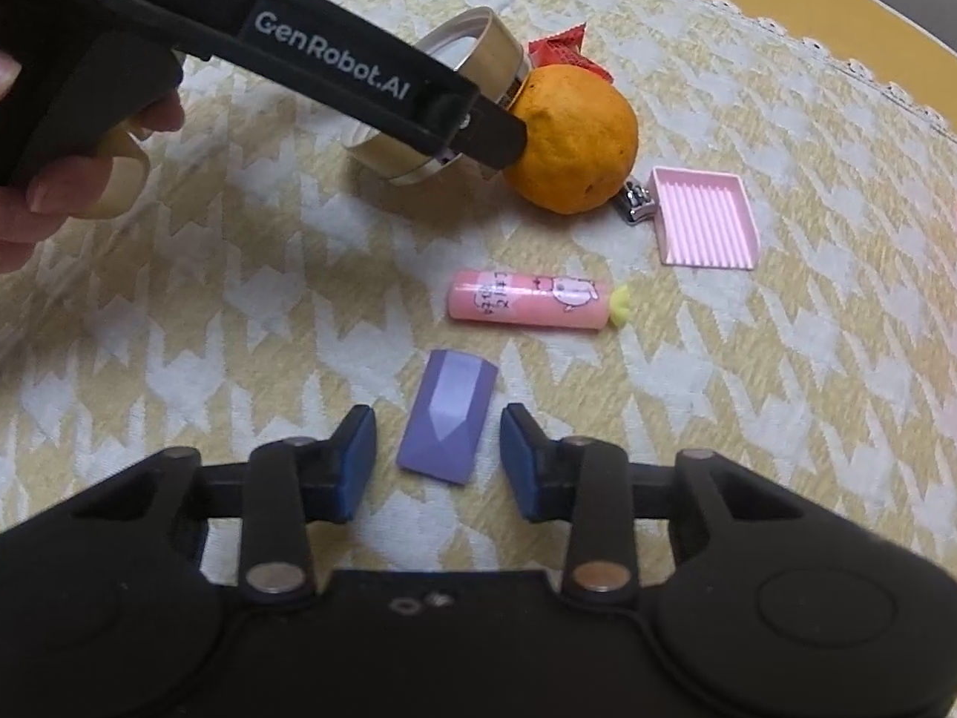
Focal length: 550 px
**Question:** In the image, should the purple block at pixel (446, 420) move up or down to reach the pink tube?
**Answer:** up

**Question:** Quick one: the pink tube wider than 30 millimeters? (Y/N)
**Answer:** N

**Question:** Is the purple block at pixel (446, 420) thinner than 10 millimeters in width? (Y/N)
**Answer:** N

